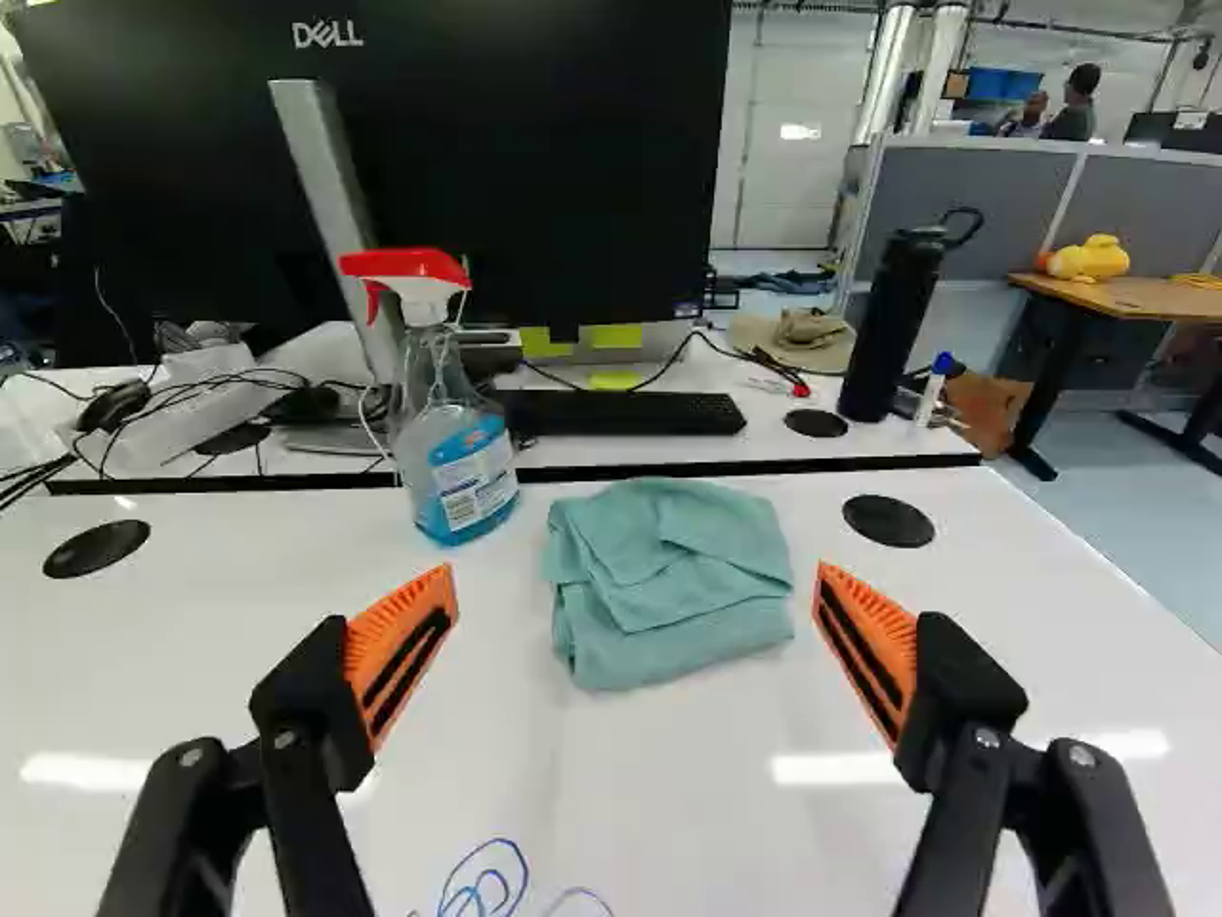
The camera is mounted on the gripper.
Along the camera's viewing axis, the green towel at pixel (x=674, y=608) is 38 centimeters out.
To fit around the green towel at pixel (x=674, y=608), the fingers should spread 22 centimeters.
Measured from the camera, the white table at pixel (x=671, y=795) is 28 centimeters away.
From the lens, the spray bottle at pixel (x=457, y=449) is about 42 centimeters away.
